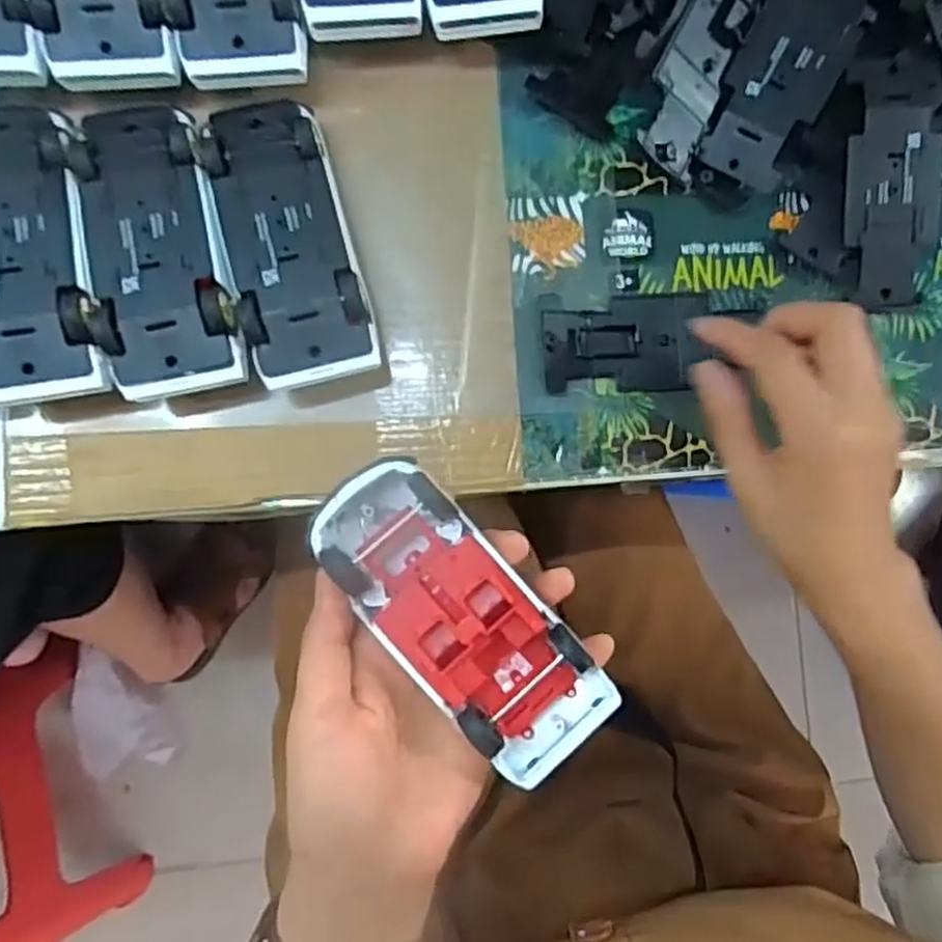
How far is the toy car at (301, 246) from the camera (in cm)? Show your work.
Endpoints: (254, 104), (323, 381)
True size ~ 13.0 cm
Size in pixels = sqrt((323 - 254)**2 + (381 - 104)**2) = 285 px
Focal length ~ 750 px
Distance from the camera = focal length * true size / size in pixels = 750 * 13.0 / 285 = 34.2 cm
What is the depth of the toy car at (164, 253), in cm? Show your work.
Endpoints: (120, 109), (184, 395)
True size ~ 13.1 cm
Size in pixels = sqrt((184 - 120)**2 + (395 - 109)**2) = 293 px
Distance from the camera = focal length * true size / size in pixels = 750 * 13.1 / 293 = 33.5 cm
